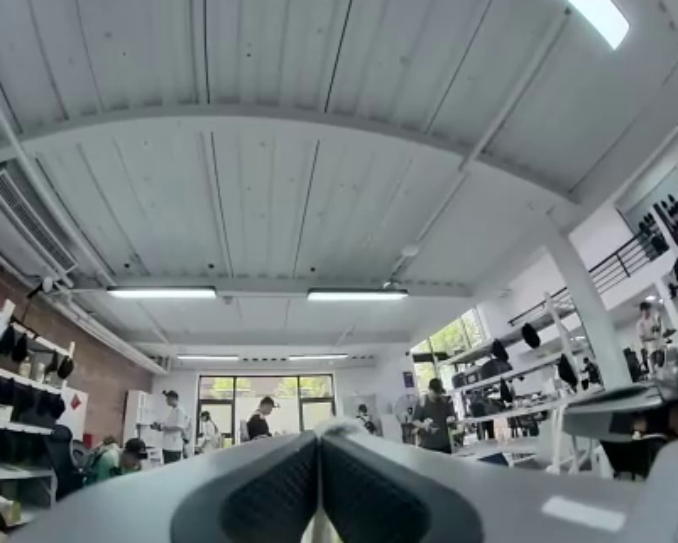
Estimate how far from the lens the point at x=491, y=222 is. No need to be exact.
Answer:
268 centimetres
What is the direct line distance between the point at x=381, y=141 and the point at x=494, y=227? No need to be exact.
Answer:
194 centimetres
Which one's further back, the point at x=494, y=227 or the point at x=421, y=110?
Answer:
the point at x=494, y=227
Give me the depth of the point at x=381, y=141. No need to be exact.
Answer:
159 centimetres
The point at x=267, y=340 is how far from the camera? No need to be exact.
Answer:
448 centimetres
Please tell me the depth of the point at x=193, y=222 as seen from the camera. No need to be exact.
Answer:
217 centimetres
